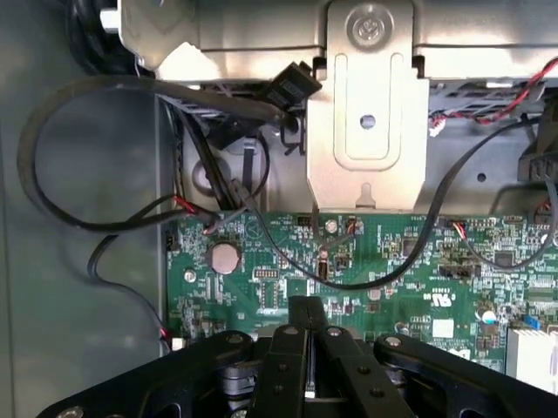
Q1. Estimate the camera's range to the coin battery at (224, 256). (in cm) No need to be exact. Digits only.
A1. 23

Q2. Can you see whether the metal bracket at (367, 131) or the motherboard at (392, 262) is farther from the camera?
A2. motherboard

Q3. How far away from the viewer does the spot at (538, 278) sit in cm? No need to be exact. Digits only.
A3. 22

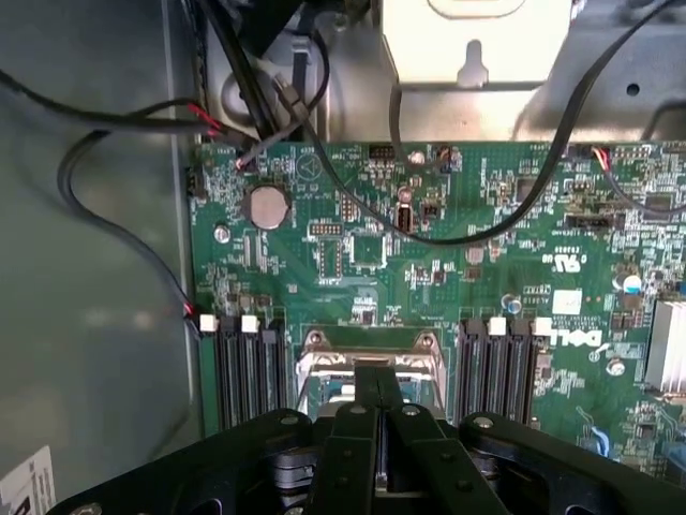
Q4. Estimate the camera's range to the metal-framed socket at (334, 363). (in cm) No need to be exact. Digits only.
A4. 21

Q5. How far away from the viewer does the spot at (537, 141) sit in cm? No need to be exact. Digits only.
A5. 20

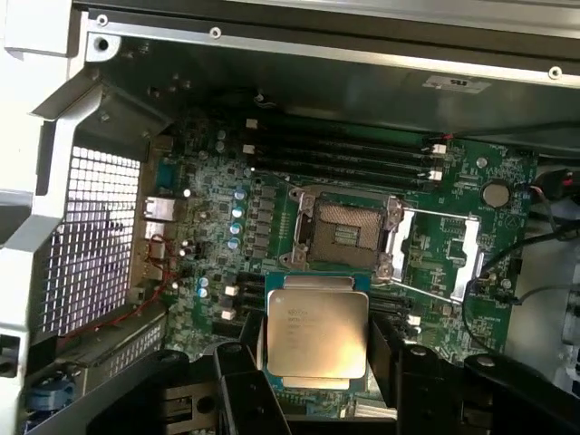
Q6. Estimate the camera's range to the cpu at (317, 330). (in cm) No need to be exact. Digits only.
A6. 14

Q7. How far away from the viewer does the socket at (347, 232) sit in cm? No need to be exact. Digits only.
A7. 30

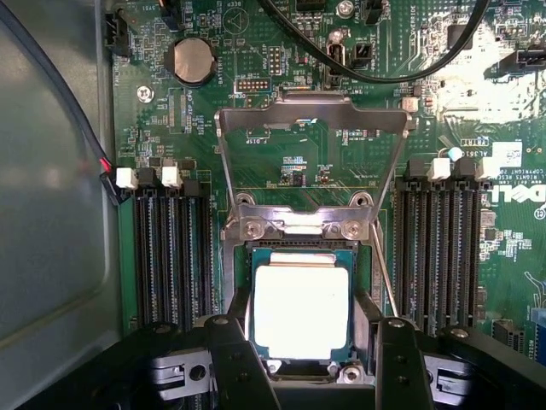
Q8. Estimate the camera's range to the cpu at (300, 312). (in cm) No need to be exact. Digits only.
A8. 15

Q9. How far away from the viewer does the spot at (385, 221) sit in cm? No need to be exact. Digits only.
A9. 16

